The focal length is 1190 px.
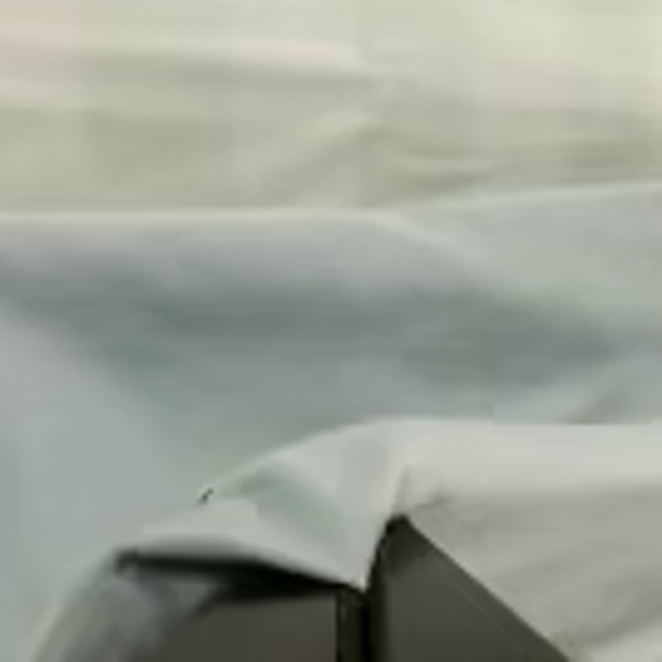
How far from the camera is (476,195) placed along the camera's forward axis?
0.34 m

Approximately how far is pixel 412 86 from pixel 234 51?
0.183 feet

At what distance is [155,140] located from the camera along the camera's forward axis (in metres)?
0.28

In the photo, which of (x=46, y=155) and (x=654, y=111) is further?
(x=654, y=111)

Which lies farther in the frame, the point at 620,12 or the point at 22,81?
the point at 620,12

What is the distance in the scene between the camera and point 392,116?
323 millimetres

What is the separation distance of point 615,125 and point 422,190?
8.2 cm

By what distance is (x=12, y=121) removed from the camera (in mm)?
263

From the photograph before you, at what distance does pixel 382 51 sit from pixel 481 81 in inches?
1.41

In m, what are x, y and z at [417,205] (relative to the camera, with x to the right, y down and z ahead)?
(0.024, -0.035, 0.328)

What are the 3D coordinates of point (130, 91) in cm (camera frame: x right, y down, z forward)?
(-4.6, -5.6, 27.9)

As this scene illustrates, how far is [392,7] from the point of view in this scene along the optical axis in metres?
0.32

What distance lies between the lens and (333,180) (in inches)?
12.29

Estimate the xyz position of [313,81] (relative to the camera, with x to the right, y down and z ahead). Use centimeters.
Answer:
(-0.4, -6.4, 30.8)

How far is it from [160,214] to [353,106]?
0.07m

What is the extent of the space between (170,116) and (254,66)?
0.03m

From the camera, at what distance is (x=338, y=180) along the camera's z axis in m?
0.31

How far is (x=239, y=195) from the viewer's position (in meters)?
0.30

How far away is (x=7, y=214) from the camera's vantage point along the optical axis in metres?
0.26

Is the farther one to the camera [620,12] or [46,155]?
[620,12]

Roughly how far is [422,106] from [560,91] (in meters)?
0.06
